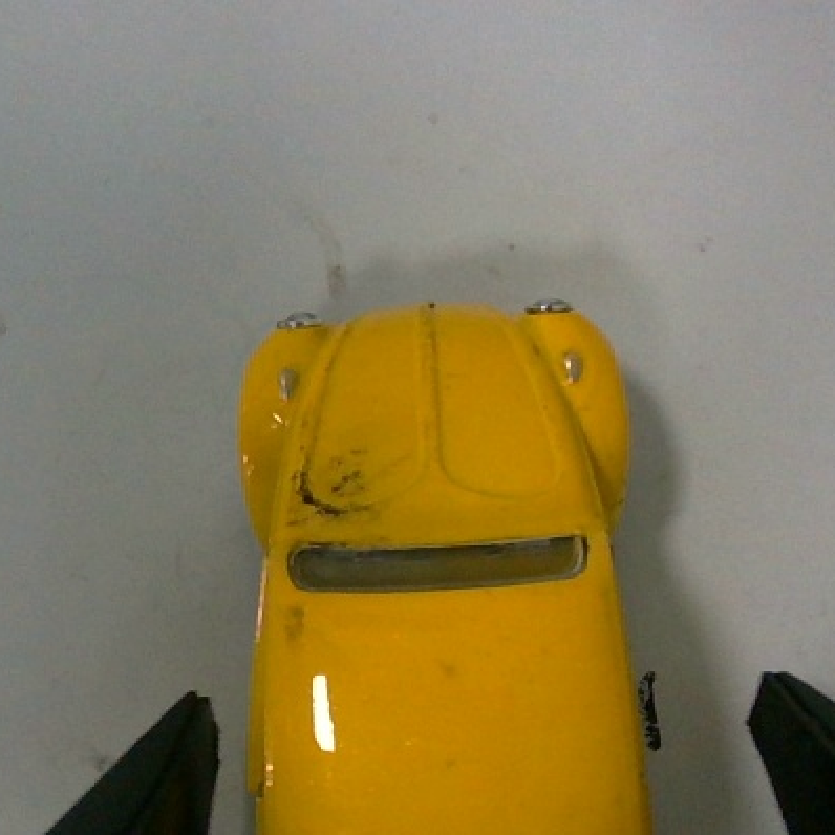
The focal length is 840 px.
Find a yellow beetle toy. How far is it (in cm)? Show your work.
Pixel: (441, 609)
Endpoints: (253, 662), (628, 653)
Span in the image = sqrt((628 - 253)**2 + (662 - 653)**2) = 375 px
Actual span ~ 3.8 cm
Depth = focal length * actual span / span in the image = 840 * 3.8 / 375 = 8.5 cm
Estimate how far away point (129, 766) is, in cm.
8.4
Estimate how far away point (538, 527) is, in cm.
8.8
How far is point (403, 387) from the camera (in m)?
0.095
